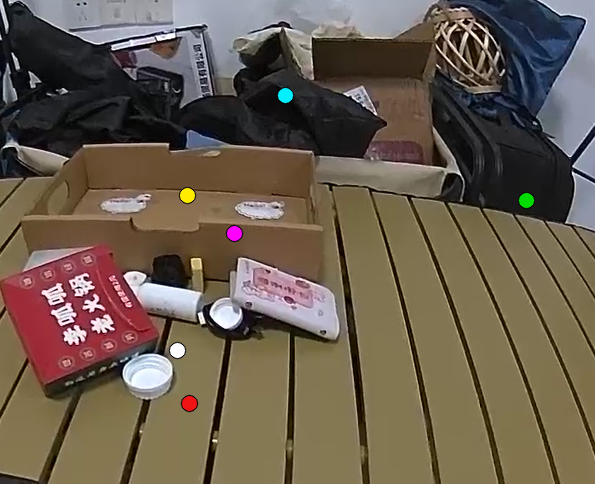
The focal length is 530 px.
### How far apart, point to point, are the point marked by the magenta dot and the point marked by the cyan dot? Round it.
Close to 31 cm.

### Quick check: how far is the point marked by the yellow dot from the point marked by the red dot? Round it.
Best guess: 36 cm.

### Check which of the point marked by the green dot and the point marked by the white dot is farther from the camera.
The point marked by the green dot lies farther out.

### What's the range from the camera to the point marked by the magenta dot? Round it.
Close to 51 cm.

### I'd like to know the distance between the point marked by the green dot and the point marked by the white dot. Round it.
Roughly 78 cm.

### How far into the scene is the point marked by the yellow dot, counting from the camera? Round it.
69 cm from the camera.

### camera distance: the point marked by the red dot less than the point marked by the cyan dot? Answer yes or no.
yes

